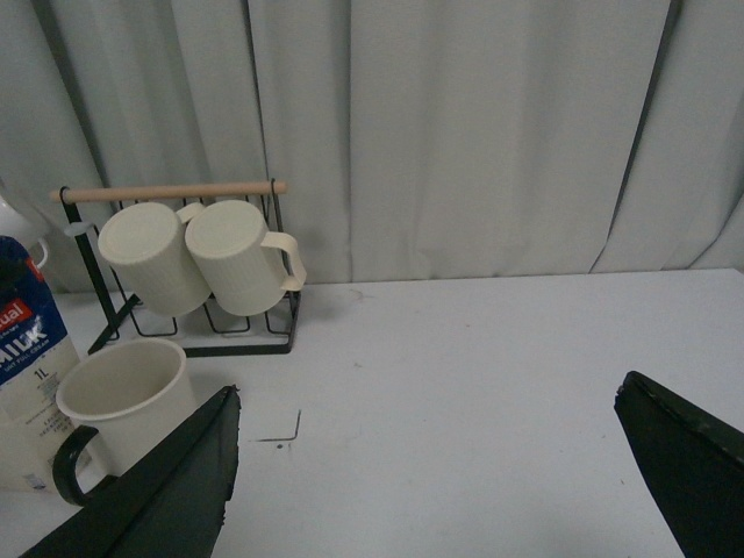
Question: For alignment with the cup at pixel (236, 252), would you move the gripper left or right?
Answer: From what I can see, left.

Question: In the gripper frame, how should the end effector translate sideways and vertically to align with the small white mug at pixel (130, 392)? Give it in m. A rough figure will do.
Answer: Move 0.22m to the left and 0.21m down.

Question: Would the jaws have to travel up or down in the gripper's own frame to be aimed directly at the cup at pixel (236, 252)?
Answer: The gripper should go down.

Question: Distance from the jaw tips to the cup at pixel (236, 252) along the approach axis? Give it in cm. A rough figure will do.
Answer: The cup at pixel (236, 252) is 30cm ahead.

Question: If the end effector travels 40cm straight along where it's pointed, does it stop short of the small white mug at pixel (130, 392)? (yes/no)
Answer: no

